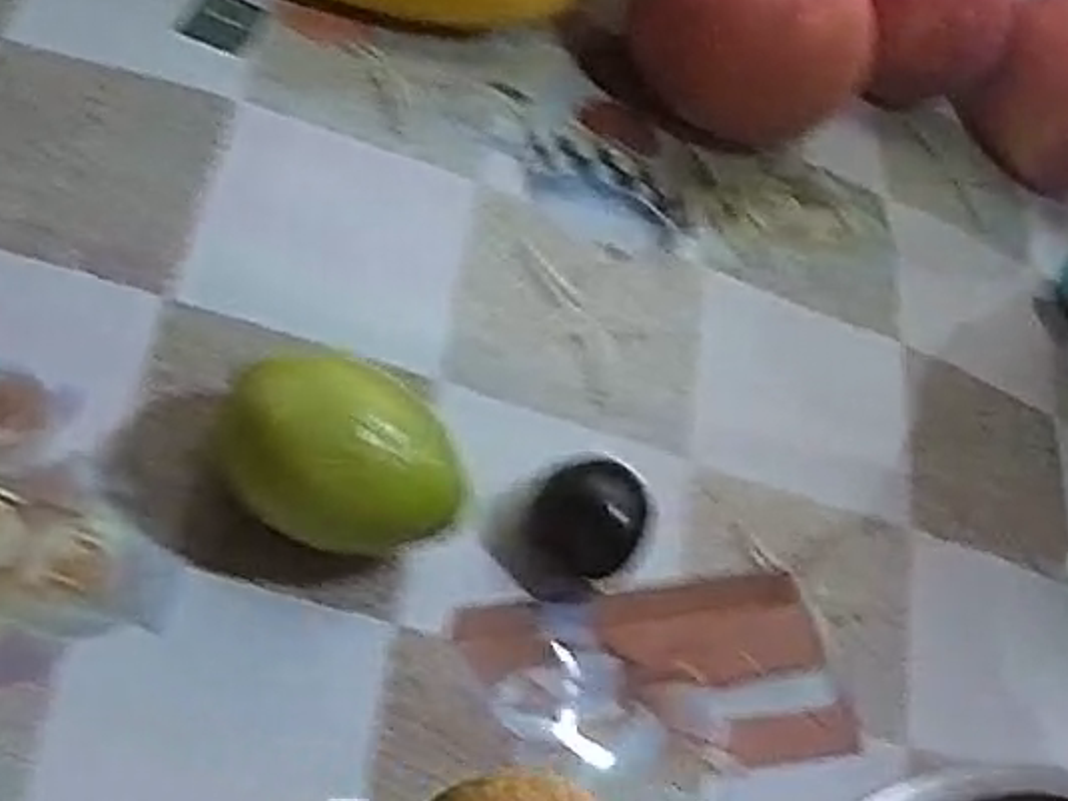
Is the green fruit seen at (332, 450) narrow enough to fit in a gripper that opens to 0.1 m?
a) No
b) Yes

b

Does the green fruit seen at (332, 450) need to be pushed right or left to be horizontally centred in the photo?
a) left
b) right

b

